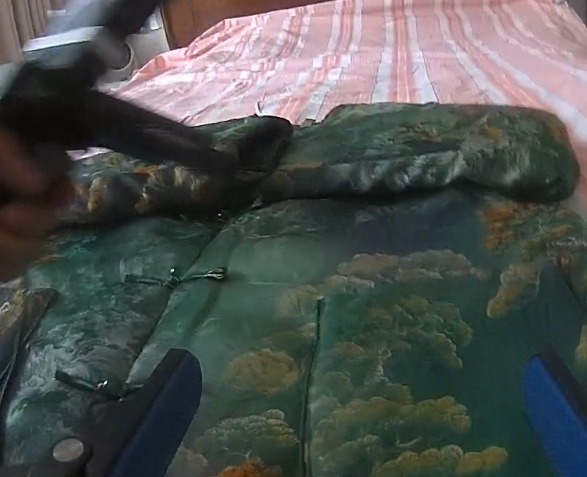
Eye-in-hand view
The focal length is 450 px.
I'd like the distance from the camera to the green padded jacket @ (353, 314).
I'd say 229 mm.

Tell me the distance from the viewpoint to point (363, 20).
Roughly 1532 mm.

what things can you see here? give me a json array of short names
["green patterned jacket", "striped bed sheet", "black handheld device", "hand", "blue and black gripper jaws", "curtain"]

Need depth of point (141, 199) from the camera.
Maybe 393 mm.

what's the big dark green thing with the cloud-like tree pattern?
it's a padded jacket with knotted fastenings, laid out flat.

Depth reading at point (261, 154)?
About 399 mm from the camera.

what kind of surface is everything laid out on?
a bed with a striped sheet

